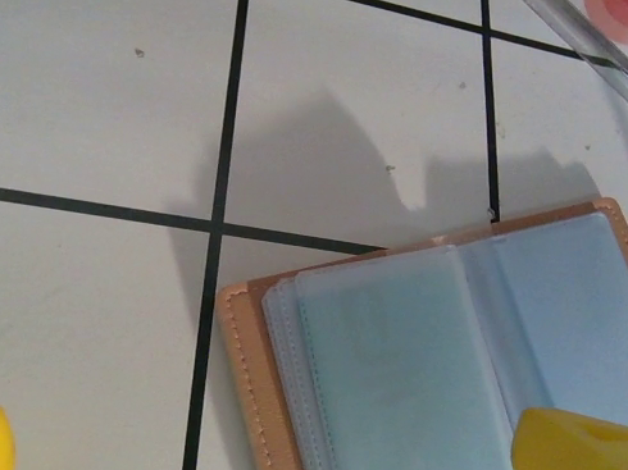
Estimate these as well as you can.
The brown card holder @ x=240, y=316 is at a depth of 149 mm.
In the left-right direction, the brown card holder @ x=240, y=316 is displaced from the claw by 6 mm to the left.
